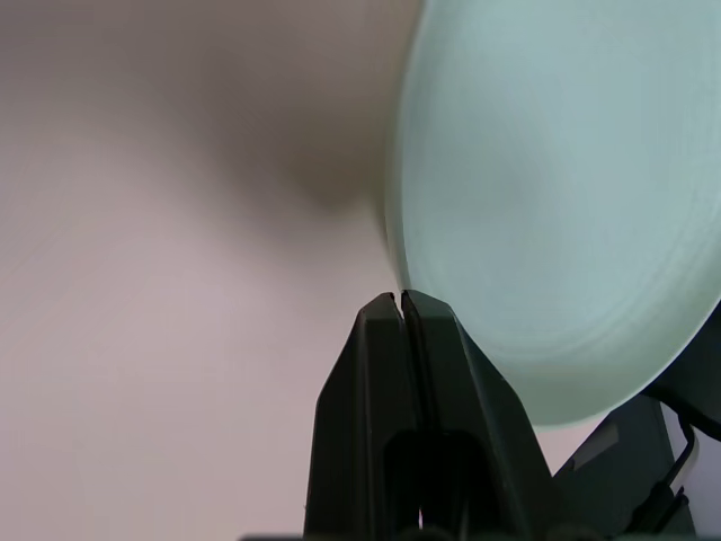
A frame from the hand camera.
Euclidean the point at <55, 298>–the green plate located at <564, 214>: 16 cm.
depth excess of the point at <607, 265> over the point at <479, 357>: 10 cm.
the green plate located at <564, 214> depth: 15 cm.
the point at <55, 298> camera depth: 13 cm.
